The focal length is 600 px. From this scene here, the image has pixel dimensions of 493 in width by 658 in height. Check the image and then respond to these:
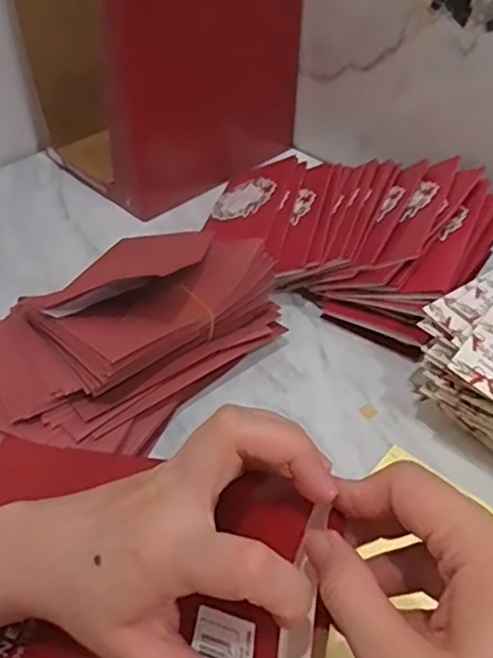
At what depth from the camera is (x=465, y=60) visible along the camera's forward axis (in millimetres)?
534

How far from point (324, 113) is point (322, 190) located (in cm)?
13.9

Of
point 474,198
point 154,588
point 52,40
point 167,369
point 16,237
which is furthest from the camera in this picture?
point 52,40

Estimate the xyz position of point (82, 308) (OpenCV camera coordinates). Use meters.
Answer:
(-0.118, -0.015, 0.429)

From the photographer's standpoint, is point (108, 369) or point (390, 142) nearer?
point (108, 369)

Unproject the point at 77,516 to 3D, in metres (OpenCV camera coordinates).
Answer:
(-0.078, 0.086, 0.279)

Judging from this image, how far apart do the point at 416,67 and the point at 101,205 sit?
1.123ft

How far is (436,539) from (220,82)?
508 millimetres

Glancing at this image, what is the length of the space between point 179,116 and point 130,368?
31.3 cm

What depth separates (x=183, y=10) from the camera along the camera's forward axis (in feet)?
1.74

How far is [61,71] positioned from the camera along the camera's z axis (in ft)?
2.25

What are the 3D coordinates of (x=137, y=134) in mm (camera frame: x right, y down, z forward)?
(-111, -199, 601)

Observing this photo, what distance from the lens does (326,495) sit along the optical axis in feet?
0.82

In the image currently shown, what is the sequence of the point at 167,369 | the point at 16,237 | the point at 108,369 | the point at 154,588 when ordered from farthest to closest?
the point at 16,237
the point at 167,369
the point at 108,369
the point at 154,588

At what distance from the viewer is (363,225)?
0.53 metres

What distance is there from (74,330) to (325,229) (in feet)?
0.81

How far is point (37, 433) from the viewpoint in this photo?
1.307 feet

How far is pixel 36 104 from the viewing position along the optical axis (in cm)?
69.7

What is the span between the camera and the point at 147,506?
10.17 inches

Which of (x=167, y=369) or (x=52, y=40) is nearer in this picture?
(x=167, y=369)

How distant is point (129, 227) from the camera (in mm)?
611

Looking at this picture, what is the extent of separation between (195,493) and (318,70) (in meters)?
0.54

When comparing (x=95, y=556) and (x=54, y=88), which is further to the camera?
(x=54, y=88)
